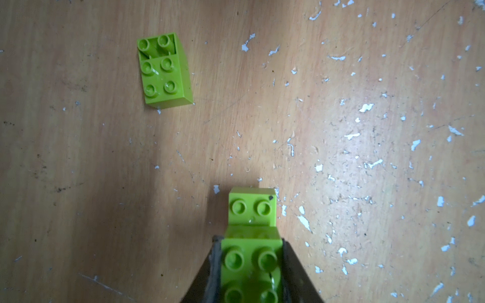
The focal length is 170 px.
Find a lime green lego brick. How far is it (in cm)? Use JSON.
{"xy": [251, 202], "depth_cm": 10.0}
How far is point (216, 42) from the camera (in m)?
0.146
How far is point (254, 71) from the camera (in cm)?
14.6
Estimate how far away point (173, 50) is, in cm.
12.8
